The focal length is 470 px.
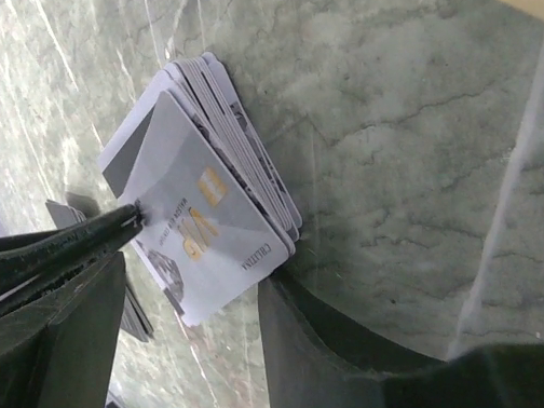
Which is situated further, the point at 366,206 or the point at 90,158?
the point at 90,158

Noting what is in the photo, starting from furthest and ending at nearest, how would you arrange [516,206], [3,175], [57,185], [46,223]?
1. [3,175]
2. [46,223]
3. [57,185]
4. [516,206]

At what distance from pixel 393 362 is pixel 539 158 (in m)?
0.040

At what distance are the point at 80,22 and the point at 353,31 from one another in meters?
0.123

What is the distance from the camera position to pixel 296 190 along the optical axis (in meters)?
0.125

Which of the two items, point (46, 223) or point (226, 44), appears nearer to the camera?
point (226, 44)

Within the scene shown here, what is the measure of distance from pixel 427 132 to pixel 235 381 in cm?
16.9

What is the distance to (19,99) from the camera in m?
0.275

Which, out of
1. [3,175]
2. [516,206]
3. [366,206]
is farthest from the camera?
[3,175]

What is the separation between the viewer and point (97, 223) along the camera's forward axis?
152 mm

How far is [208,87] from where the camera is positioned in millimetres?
123

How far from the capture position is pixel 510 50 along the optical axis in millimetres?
75

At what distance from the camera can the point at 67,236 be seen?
0.473ft

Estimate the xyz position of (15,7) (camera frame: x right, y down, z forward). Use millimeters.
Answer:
(-123, -95, 211)

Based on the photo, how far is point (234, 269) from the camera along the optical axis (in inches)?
5.60

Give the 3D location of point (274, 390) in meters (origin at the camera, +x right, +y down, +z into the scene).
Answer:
(0.000, 0.045, 0.113)

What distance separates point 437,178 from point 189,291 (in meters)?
0.103

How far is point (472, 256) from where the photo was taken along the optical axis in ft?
0.318

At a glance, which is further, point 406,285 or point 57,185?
point 57,185

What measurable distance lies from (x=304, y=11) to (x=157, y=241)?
0.327 ft

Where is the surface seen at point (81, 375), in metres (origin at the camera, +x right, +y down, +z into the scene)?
(-0.040, 0.036, 0.095)

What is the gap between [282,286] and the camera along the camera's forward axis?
0.115m
